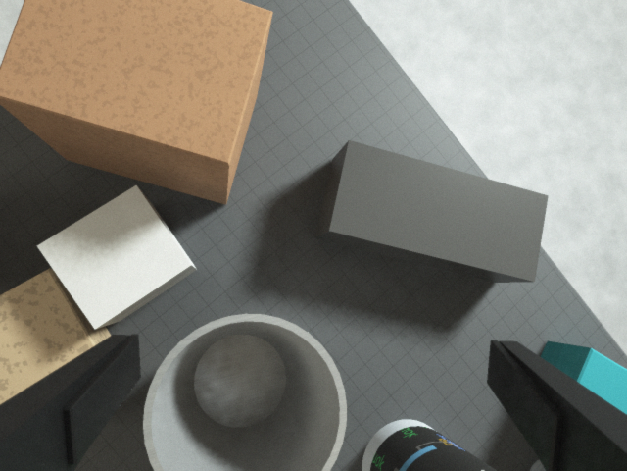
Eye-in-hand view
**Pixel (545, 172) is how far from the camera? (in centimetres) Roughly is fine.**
about 121 cm

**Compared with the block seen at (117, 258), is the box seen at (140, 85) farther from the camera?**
no

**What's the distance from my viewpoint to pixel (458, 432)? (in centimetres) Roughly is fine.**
about 30 cm

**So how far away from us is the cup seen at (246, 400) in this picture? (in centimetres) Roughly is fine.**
about 27 cm

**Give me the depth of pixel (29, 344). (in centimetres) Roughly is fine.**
about 23 cm

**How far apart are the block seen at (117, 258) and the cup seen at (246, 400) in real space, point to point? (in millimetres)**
about 108 mm

